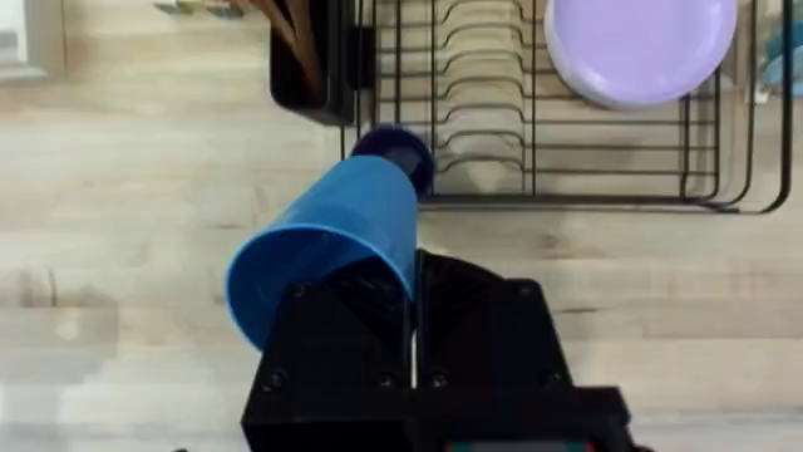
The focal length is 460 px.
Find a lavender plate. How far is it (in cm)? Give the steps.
Position in the image: (640, 45)
Opposite edges: (550, 54), (725, 54)
Size in the image = 725 - 550 = 175 px
True size ~ 16.3 cm
Distance = focal length * true size / size in the image = 460 * 16.3 / 175 = 42.8 cm
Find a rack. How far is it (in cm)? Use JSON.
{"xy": [566, 138], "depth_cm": 50.9}
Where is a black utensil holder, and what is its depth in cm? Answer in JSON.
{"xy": [308, 63], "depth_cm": 41.0}
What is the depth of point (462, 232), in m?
0.517
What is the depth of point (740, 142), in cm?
50.0
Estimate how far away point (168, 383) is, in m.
0.537
